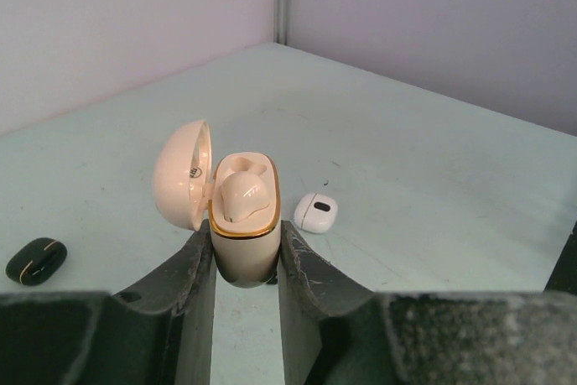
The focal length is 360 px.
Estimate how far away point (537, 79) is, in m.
0.59
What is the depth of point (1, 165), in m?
0.52
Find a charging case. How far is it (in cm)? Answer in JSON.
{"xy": [186, 191], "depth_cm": 9.9}
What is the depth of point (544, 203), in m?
0.44
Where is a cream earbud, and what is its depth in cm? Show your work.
Position in the image: (245, 191)
Endpoints: (222, 204), (264, 183)
Apparent size = sqrt((264 - 222)**2 + (204 - 183)**2) = 47 px
Actual size ~ 1.4 cm
Depth = focal length * actual size / apparent size = 360 * 1.4 / 47 = 10.7 cm
